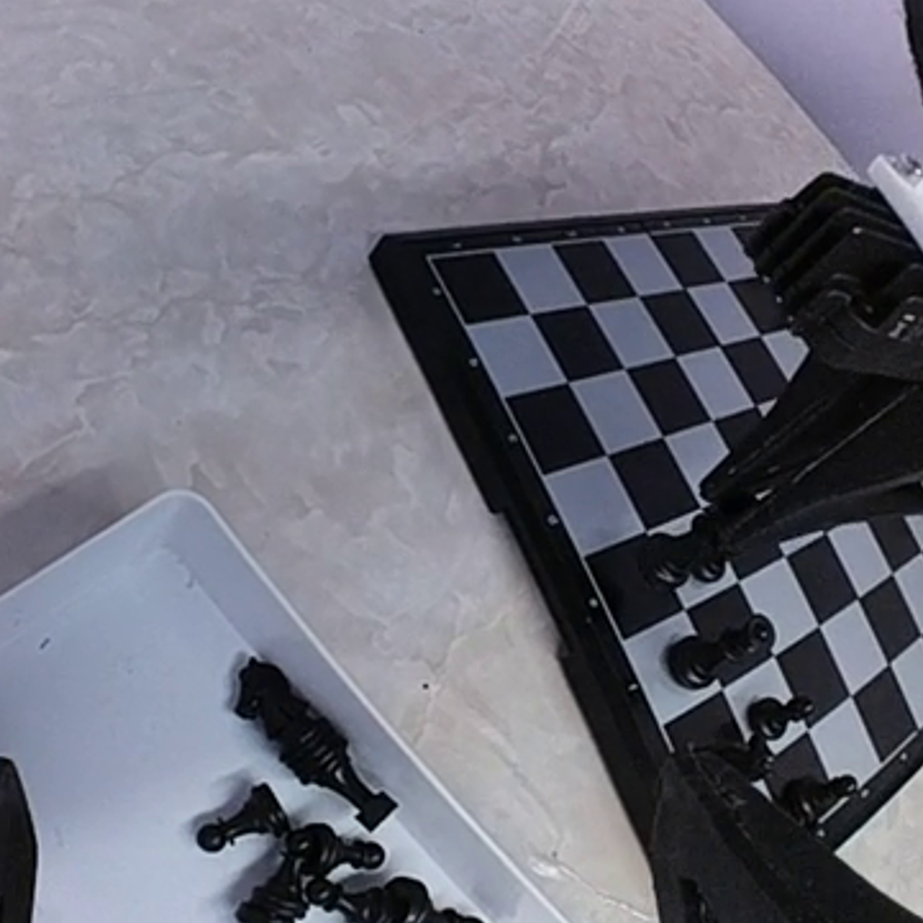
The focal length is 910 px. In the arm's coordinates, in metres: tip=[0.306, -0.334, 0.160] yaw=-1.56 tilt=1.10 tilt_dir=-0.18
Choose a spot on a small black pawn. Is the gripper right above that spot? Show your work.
Small black pawn: pixel (260, 816)
Where the gripper would land: (146, 874)
Offset right in the picture ≈ 0.029 m
Offset up in the picture ≈ 0.018 m
Picture right, in the arm's axes = (cos(yaw), sin(yaw)) = (cos(-1.56), sin(-1.56)) = (0.011, -1.000)
Picture up, in the arm's axes = (-sin(yaw), cos(yaw)) = (1.000, 0.011)
Move = offset right × picture right + offset up × picture up = 0.029 × (0.011, -1.000) + 0.018 × (1.000, 0.011) = (0.018, -0.029) m
Target = tip + move = (0.306, -0.334) + (0.018, -0.029) = (0.324, -0.363) m
Distance to move = √(0.018² + (-0.029)²) = 0.034 m
Lined up (within 0.02 m)? 0.034 ≥ 0.02, so no
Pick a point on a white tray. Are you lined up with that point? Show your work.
White tray: pixel (96, 675)
Where the gripper would land: (146, 874)
Offset right in the picture ≈ -0.016 m
Offset up in the picture ≈ 0.055 m
Picture right, in the arm's axes = (cos(yaw), sin(yaw)) = (cos(-1.56), sin(-1.56)) = (0.011, -1.000)
Picture up, in the arm's axes = (-sin(yaw), cos(yaw)) = (1.000, 0.011)
Move = offset right × picture right + offset up × picture up = -0.016 × (0.011, -1.000) + 0.055 × (1.000, 0.011) = (0.055, 0.017) m
Target = tip + move = (0.306, -0.334) + (0.055, 0.017) = (0.361, -0.317) m
Distance to move = √(0.055² + 0.017²) = 0.058 m
Lined up (within 0.02 m)? 0.058 ≥ 0.02, so no
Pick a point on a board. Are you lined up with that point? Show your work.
Board: pixel (601, 355)
Where the gripper would land: (146, 874)
Offset right in the picture ≈ 0.160 m
Offset up in the picture ≈ 0.189 m
Picture right, in the arm's axes = (cos(yaw), sin(yaw)) = (cos(-1.56), sin(-1.56)) = (0.011, -1.000)
Picture up, in the arm's axes = (-sin(yaw), cos(yaw)) = (1.000, 0.011)
Move = offset right × picture right + offset up × picture up = 0.160 × (0.011, -1.000) + 0.189 × (1.000, 0.011) = (0.191, -0.158) m
Target = tip + move = (0.306, -0.334) + (0.191, -0.158) = (0.497, -0.492) m
Distance to move = √(0.191² + (-0.158)²) = 0.248 m
Lined up (within 0.02 m)? 0.248 ≥ 0.02, so no
